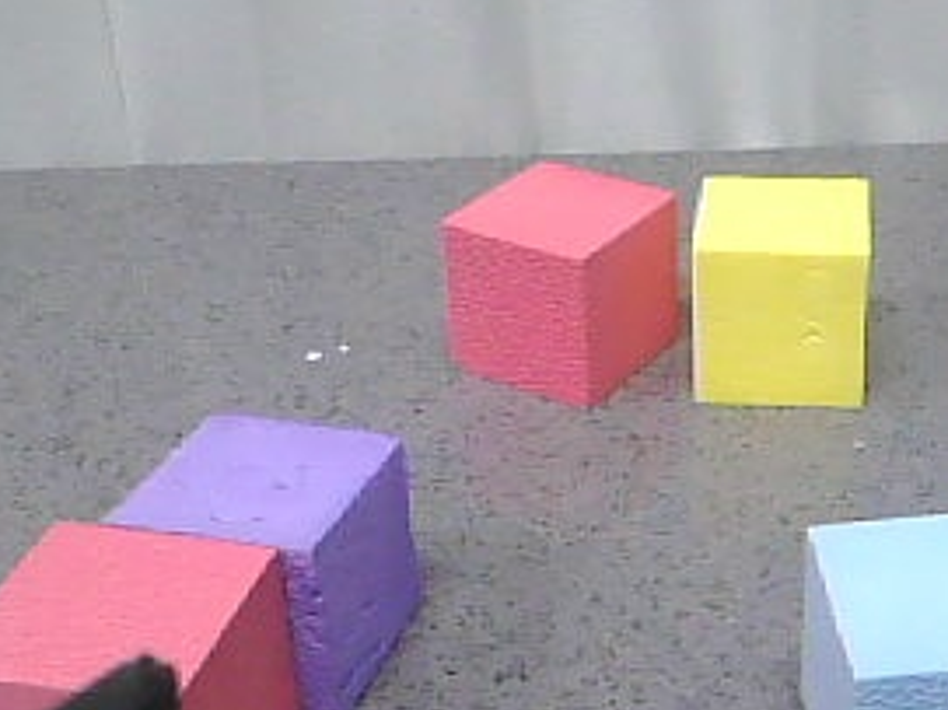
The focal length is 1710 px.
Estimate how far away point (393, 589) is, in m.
0.489
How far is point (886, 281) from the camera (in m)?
0.685
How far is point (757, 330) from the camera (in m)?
0.590
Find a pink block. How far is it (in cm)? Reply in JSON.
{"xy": [561, 260], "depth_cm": 57.7}
